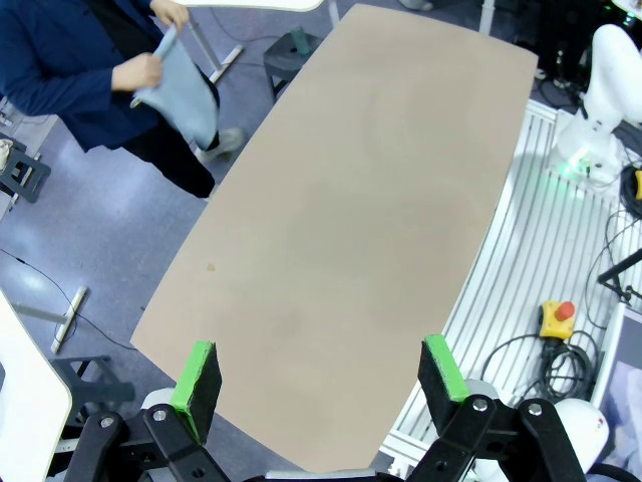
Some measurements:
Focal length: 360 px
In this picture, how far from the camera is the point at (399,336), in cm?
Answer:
Approx. 67.0 centimeters
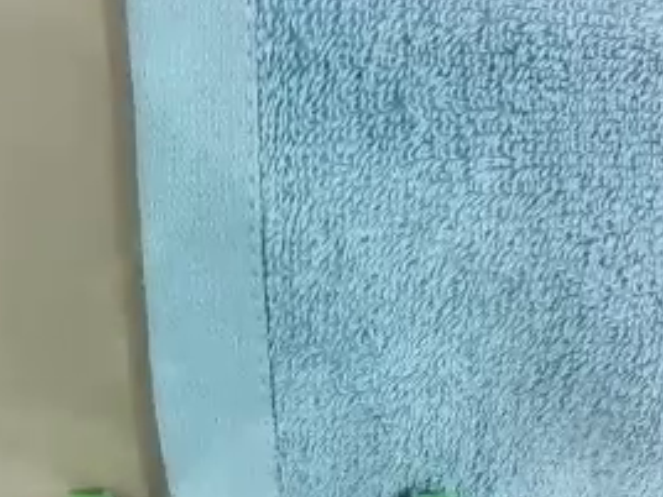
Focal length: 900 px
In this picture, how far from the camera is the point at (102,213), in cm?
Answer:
Approx. 13.1 centimeters
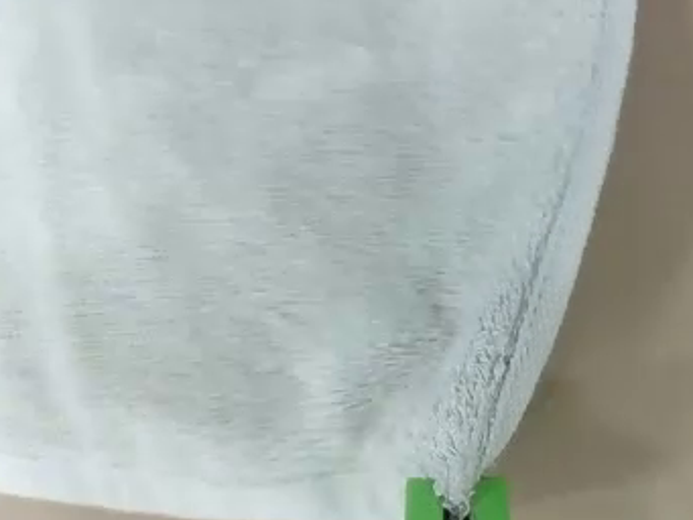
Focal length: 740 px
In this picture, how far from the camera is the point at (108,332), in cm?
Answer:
Approx. 21.3 centimeters
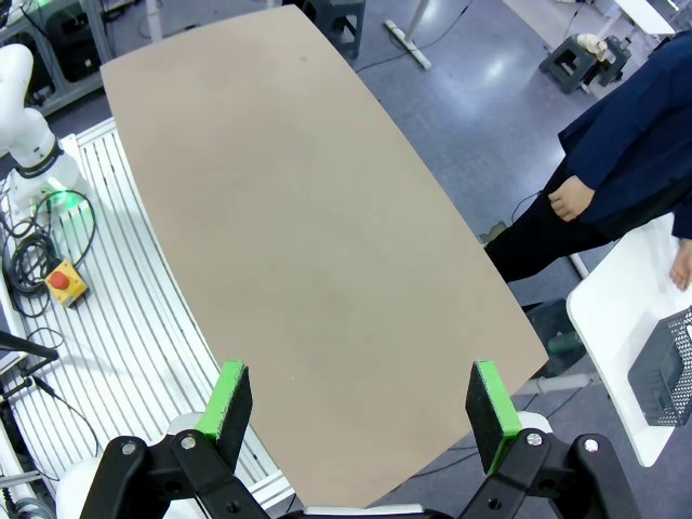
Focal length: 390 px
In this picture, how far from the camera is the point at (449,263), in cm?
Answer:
Approx. 81.0 centimeters
